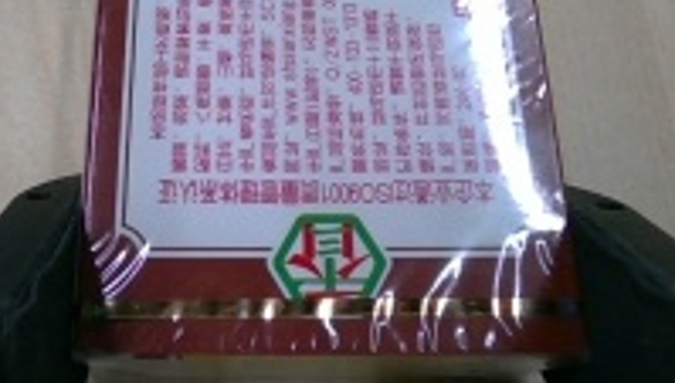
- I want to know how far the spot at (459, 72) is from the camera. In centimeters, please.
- Approximately 9.2 cm.
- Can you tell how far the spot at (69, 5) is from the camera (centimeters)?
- 11.8 cm.
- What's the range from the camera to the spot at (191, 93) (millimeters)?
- Somewhere near 91 mm.
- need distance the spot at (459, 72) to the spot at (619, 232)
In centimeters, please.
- Straight line: 2.7 cm.
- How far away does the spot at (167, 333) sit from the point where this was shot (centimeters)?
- It's about 7.4 cm away.
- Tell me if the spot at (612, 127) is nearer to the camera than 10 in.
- Yes.
